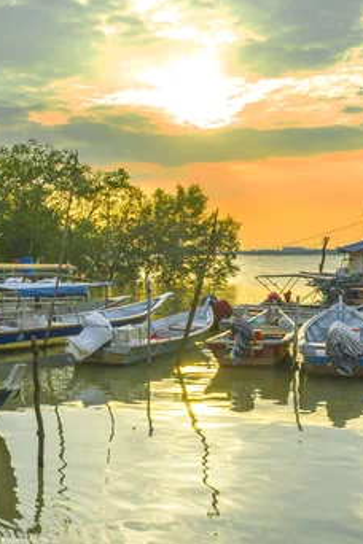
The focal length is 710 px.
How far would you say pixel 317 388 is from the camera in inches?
895

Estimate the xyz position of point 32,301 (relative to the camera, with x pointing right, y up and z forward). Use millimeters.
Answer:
(-7478, -1477, 35578)

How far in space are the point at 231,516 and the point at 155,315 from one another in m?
32.7

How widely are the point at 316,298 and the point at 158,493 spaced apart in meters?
45.9

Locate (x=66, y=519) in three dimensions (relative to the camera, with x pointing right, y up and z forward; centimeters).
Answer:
(-175, -374, 1085)

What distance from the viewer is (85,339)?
83.2ft

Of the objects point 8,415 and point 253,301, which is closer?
point 8,415

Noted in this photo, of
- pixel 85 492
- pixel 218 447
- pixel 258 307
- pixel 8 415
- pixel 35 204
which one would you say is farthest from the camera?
pixel 35 204

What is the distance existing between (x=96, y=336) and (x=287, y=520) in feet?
50.8

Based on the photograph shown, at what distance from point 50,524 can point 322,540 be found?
13.0ft

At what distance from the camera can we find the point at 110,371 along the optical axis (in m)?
25.5

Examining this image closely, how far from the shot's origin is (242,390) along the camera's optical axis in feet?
73.7

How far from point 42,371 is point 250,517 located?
16.0 metres

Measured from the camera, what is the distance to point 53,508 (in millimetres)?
11366

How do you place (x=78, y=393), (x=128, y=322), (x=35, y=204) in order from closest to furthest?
(x=78, y=393)
(x=128, y=322)
(x=35, y=204)

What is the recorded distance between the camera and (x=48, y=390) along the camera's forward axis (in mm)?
22038

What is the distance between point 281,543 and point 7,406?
1112 cm

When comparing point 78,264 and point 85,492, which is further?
point 78,264

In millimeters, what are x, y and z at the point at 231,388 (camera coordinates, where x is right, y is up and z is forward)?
(1584, -3705, 22690)

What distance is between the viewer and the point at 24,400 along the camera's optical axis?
66.3 feet

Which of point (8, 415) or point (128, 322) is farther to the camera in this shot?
point (128, 322)

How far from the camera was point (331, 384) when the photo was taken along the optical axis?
23516 mm

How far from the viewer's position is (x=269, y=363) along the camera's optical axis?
25.8m
